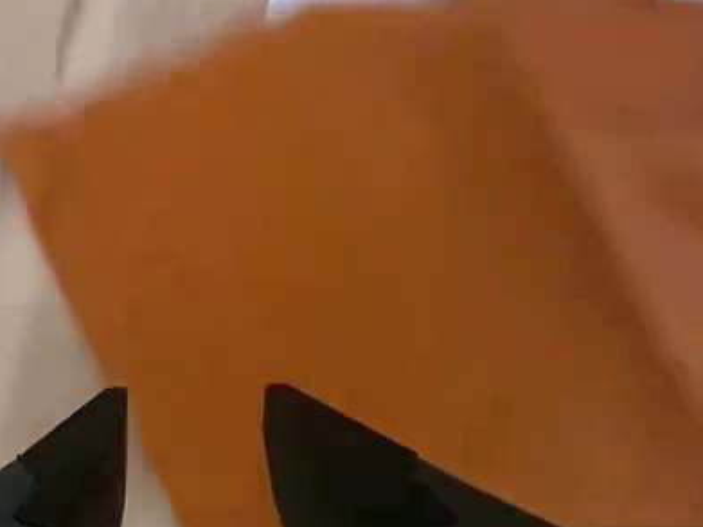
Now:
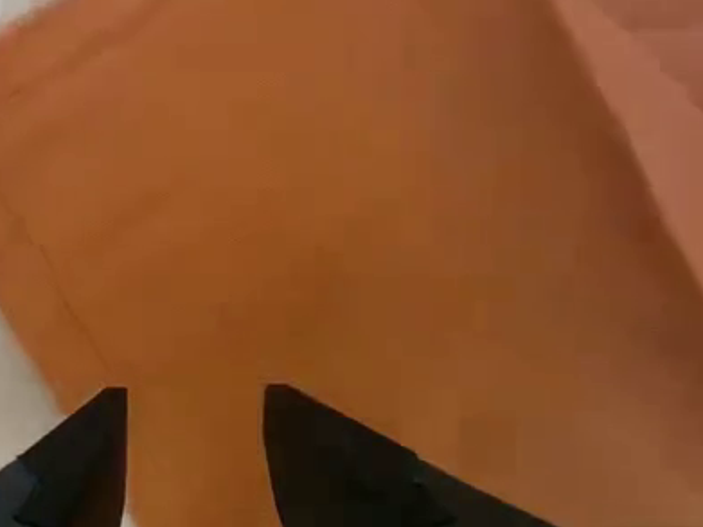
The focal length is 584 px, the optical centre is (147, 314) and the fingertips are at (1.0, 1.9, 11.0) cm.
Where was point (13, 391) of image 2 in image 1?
[78, 382]
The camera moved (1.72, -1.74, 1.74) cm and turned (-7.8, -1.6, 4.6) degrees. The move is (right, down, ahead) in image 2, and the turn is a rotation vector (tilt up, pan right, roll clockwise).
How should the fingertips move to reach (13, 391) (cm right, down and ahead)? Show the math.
Match in image 1: (78, 382)
Lens distortion: small
Corrected for the turn = (78, 382) rotated by (7.8, 1.6, -4.6) degrees = (97, 307)
Parallax in x = 97 − 13 = 84 px
Pixels from centre = 97 − 147 = -50 px
Depth = (focal length × move right − pixels from centre × move ahead) / parallax = (584 × 1.72 − (-50) × 1.74) / 84 = (1004.48 − (-87)) / 84 = 1091.48 / 84 = 13.0 cm
Right of the camera = (x − centre x) × depth / focal length = (13 − 147) × 13.0 / 584 = -3.0 cm
Down from the camera = (y − centre y) × depth / focal length = (391 − 314) × 13.0 / 584 = 1.7 cm
Offset = (right, down, depth) − fingertips = (-3.0, 1.7, 13.0) − (1.0, 1.9, 11.0) = (-4.0, -0.2, 2.0) cm
Would closing now pinch that exact spot? no
